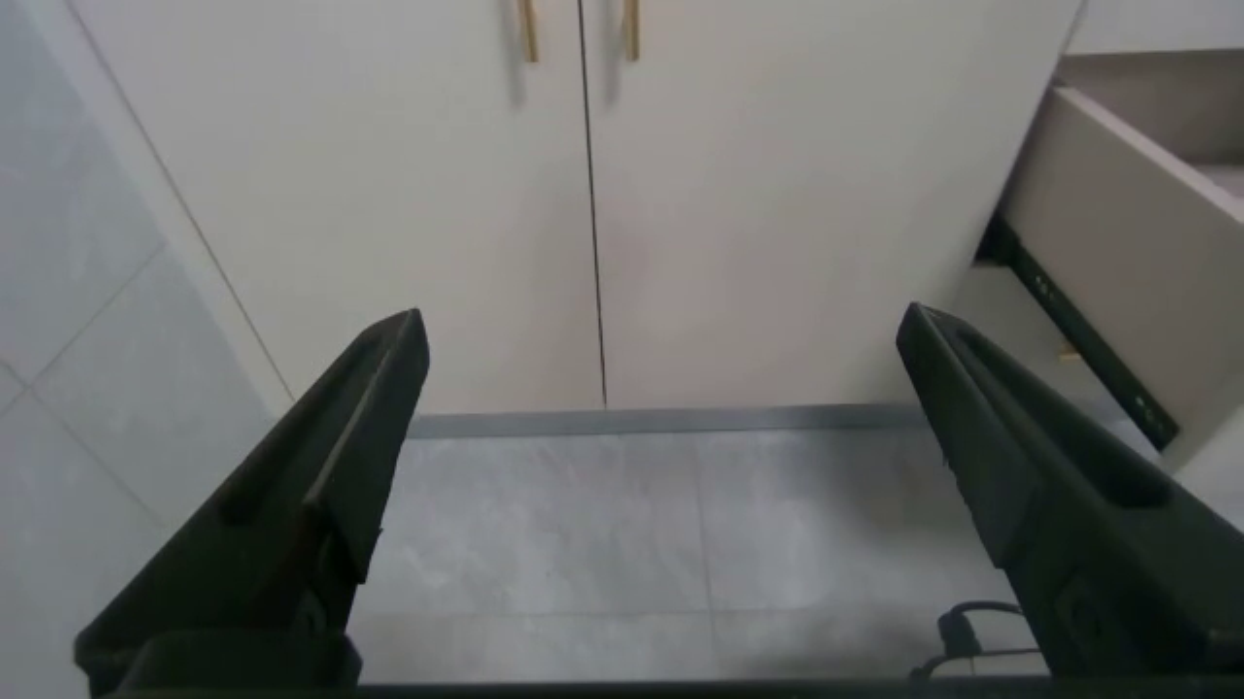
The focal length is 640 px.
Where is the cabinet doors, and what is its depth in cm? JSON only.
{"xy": [780, 195], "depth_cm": 61.7}
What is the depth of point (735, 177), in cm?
60.2
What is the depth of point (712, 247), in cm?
65.7
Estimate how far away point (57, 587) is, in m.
0.494
